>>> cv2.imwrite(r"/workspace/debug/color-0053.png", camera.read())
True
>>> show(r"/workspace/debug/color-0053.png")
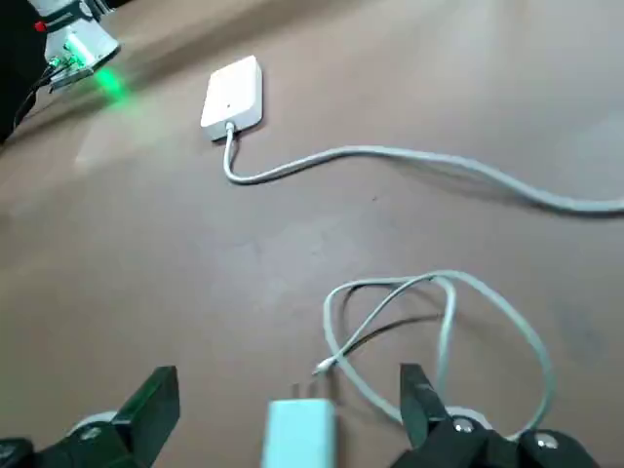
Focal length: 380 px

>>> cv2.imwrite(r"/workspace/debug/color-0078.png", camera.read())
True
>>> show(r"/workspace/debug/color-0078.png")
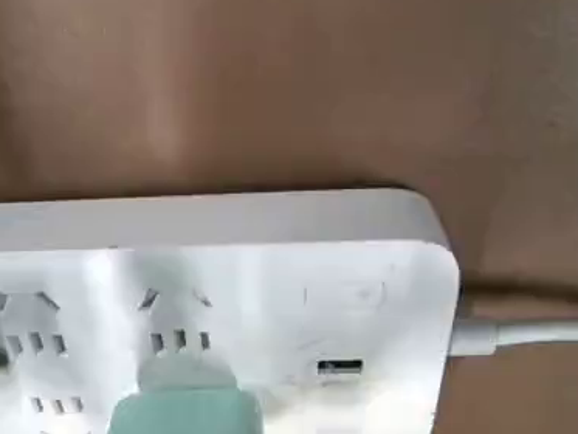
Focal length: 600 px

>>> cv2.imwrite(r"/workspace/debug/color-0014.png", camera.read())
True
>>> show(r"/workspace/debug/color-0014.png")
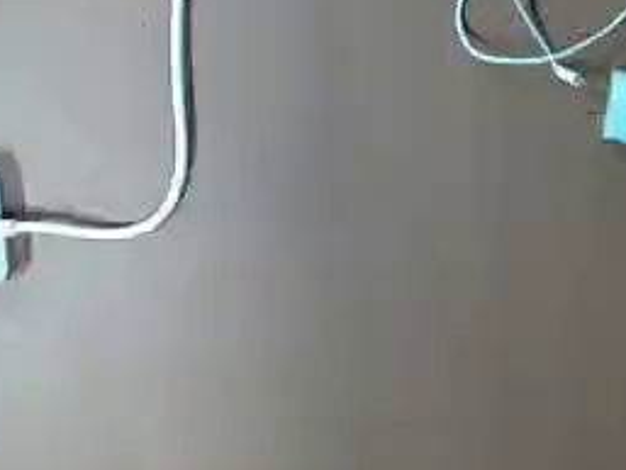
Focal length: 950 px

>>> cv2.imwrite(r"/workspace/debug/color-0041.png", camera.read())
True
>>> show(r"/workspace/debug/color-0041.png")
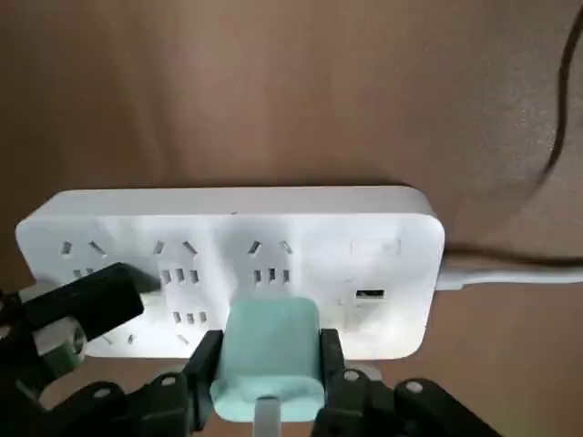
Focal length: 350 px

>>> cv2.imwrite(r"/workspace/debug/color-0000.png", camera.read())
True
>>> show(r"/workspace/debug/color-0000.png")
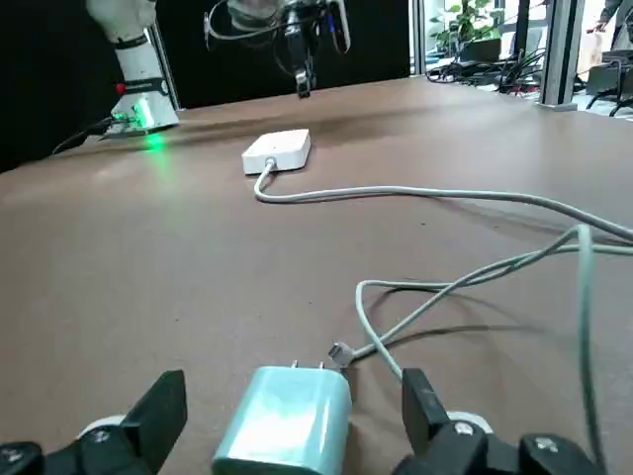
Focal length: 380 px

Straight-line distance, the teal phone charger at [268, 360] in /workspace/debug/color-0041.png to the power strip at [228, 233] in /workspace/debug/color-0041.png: 51 millimetres.
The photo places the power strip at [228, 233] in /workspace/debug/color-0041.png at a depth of 144 millimetres.
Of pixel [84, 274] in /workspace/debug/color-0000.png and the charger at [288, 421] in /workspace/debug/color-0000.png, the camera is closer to the charger at [288, 421] in /workspace/debug/color-0000.png.
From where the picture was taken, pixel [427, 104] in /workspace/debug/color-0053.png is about 438 millimetres away.
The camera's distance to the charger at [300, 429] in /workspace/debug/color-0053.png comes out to 239 millimetres.
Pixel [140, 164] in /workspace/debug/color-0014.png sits 650 millimetres from the camera.
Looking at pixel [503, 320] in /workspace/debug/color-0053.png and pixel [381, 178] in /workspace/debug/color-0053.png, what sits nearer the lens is pixel [503, 320] in /workspace/debug/color-0053.png.
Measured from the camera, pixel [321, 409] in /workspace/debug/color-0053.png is 243 millimetres away.
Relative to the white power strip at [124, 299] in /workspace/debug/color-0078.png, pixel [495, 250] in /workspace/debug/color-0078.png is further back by 34 millimetres.
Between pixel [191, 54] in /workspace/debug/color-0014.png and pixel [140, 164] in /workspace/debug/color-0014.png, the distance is 82 millimetres.
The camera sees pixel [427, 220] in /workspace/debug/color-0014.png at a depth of 617 millimetres.
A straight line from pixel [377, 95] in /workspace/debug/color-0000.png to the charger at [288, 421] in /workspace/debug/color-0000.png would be 1258 millimetres long.
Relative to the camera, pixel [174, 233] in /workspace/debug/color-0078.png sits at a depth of 151 millimetres.
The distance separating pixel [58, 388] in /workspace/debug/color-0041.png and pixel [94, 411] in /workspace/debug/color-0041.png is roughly 192 millimetres.
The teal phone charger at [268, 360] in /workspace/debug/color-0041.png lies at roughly 127 millimetres from the camera.
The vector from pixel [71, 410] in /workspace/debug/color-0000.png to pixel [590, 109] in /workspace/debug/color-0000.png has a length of 846 millimetres.
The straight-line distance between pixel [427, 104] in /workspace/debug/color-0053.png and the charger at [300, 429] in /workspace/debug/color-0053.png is 368 millimetres.
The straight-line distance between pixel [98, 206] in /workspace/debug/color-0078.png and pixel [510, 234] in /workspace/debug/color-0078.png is 119 millimetres.
